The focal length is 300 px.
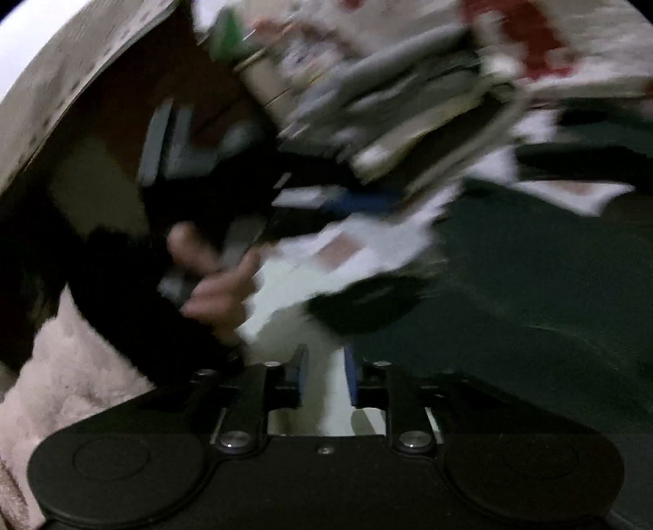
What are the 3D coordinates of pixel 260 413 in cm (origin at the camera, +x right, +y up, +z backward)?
(-1.4, -3.0, -6.9)

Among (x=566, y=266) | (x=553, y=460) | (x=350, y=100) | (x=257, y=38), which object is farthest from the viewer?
(x=257, y=38)

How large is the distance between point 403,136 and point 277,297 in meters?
0.254

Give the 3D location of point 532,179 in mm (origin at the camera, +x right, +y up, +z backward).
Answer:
(253, 131, -283)

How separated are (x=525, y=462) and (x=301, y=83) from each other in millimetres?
774

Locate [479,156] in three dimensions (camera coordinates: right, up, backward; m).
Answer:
(0.230, 0.192, -0.369)

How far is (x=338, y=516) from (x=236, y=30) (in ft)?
3.182

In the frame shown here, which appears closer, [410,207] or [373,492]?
[373,492]

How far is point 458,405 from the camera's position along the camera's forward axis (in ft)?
0.232

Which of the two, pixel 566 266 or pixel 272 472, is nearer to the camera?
pixel 272 472

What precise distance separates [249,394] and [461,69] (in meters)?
0.406

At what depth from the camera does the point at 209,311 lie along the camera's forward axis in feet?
0.624

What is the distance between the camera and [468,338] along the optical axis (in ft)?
0.713

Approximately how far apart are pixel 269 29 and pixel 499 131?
62.0 centimetres

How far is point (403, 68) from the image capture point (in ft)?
0.871

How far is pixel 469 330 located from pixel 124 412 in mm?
232

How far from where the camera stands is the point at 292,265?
17.17 inches

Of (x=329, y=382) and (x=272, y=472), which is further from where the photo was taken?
(x=329, y=382)

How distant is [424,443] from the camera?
5.6cm

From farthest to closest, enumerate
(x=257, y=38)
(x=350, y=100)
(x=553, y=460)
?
(x=257, y=38)
(x=350, y=100)
(x=553, y=460)

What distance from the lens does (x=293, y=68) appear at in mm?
591

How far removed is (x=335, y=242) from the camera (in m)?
0.414

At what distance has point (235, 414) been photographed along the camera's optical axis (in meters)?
0.068
